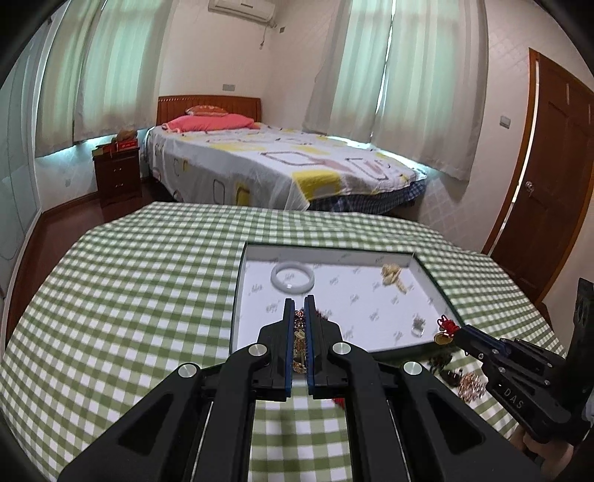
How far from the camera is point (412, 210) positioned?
5.830 ft

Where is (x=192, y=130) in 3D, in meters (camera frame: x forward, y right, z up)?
(1.654, -0.951, 1.042)

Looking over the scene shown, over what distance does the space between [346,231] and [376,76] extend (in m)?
1.82

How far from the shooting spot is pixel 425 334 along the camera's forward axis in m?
0.29

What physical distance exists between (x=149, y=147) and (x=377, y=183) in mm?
1929

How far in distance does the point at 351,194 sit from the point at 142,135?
2127 millimetres

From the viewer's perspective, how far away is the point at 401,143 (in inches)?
62.10

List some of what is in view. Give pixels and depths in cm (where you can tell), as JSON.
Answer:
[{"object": "green tray", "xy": [238, 297], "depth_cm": 28.2}, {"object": "bed", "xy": [278, 167], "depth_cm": 70.8}, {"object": "gold chain", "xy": [300, 343]}, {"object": "green checked cloth", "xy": [130, 297], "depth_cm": 26.9}]

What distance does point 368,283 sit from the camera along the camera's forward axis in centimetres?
38.3

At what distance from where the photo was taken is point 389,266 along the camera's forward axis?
1.327ft

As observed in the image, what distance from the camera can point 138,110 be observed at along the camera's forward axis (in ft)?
4.87

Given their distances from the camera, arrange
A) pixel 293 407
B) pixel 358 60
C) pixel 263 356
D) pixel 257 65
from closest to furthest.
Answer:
pixel 263 356, pixel 293 407, pixel 358 60, pixel 257 65

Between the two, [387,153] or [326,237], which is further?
[387,153]

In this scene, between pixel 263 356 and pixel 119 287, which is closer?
pixel 263 356

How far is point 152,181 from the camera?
6.594 feet

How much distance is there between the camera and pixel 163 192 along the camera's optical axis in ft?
5.99

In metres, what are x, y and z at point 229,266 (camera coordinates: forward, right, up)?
(0.372, -0.119, -0.031)

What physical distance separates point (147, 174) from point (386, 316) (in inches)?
100.53
